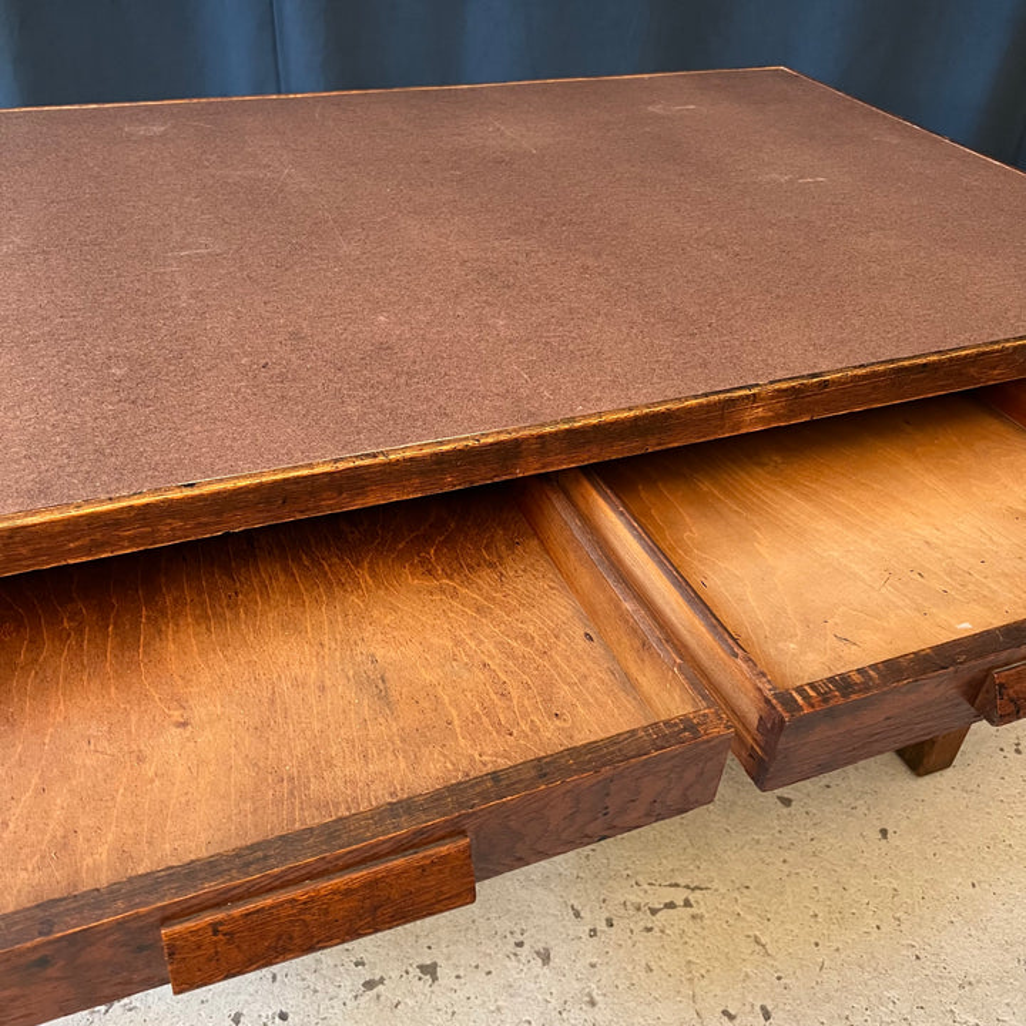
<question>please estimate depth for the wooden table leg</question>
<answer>Approximately 139 cm.</answer>
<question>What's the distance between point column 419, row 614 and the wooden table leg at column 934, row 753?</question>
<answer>Approximately 49 cm.</answer>
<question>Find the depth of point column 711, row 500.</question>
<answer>Approximately 131 cm.</answer>
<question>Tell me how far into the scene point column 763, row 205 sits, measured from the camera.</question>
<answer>Approximately 149 cm.</answer>
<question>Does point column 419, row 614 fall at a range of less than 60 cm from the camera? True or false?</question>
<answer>False.</answer>
